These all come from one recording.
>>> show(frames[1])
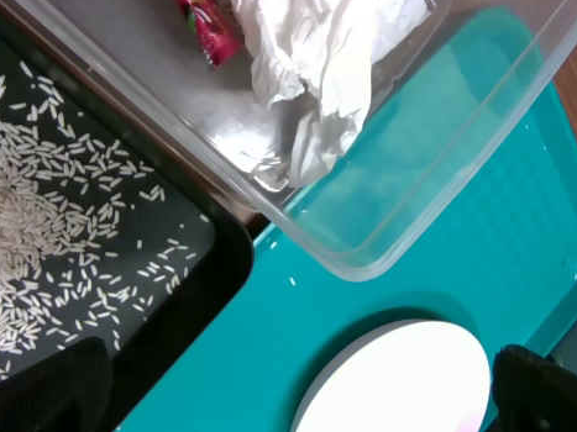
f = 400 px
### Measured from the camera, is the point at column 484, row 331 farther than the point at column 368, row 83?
yep

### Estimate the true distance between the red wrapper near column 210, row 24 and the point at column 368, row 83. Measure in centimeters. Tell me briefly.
Around 7.6 cm, point to point.

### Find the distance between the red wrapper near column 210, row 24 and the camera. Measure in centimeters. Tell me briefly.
Its depth is about 16.0 cm.

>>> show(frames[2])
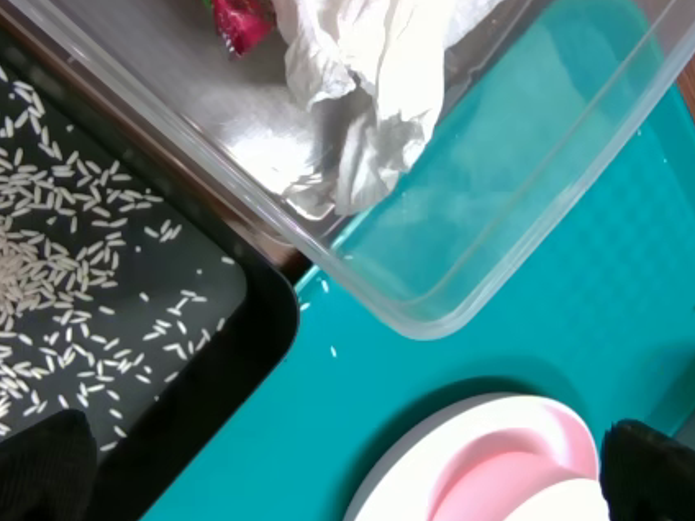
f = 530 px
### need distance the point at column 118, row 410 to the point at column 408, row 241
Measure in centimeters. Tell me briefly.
My estimate is 14.1 cm.

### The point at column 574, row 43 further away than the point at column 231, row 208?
yep

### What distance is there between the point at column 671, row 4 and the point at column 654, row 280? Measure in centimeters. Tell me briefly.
My estimate is 20.8 cm.

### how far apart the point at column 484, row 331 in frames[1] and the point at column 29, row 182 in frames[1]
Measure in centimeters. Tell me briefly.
Roughly 35.7 cm in a straight line.

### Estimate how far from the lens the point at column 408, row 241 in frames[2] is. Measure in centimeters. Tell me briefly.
Estimated at 21.0 cm.

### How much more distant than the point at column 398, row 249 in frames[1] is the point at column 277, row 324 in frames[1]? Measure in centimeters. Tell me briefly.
About 11.2 cm further away.

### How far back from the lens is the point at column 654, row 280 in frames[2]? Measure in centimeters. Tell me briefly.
The camera is 35.0 cm from the point at column 654, row 280 in frames[2].

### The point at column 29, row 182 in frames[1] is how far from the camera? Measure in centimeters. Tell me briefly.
I'd say 19.6 cm.

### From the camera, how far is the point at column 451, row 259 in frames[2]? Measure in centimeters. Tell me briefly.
About 17.1 cm from the camera.

